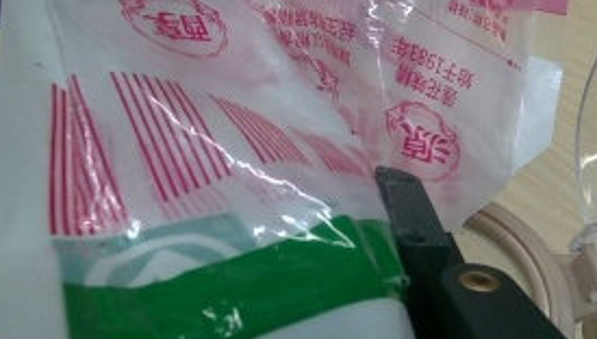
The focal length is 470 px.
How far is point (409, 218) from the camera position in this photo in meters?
0.084

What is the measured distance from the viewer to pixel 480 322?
0.061 meters

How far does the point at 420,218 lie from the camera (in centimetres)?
8.5

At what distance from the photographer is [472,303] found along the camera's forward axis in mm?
65

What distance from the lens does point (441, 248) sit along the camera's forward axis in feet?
0.255

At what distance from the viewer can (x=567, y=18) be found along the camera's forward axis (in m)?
0.337

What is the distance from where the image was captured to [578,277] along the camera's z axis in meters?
0.129

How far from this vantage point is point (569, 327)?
0.404 feet

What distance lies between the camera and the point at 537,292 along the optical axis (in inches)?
5.21
